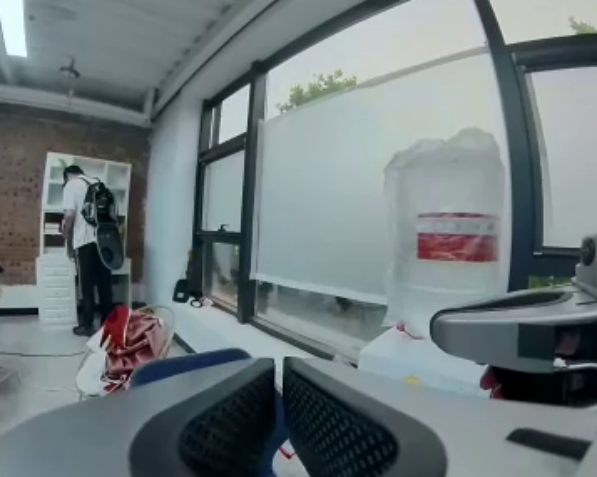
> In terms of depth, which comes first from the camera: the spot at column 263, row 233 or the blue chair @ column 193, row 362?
The blue chair @ column 193, row 362.
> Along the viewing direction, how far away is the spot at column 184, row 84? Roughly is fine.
2.5m.
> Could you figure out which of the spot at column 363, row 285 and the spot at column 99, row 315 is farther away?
The spot at column 99, row 315.
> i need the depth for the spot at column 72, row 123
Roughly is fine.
2.3m.
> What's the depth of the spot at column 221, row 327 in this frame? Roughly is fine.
1.9m.
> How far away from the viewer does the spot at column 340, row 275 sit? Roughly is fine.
1.5m.
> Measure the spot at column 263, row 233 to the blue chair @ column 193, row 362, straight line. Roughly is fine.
1.5m.
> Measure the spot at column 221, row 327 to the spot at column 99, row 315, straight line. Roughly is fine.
1.5m.
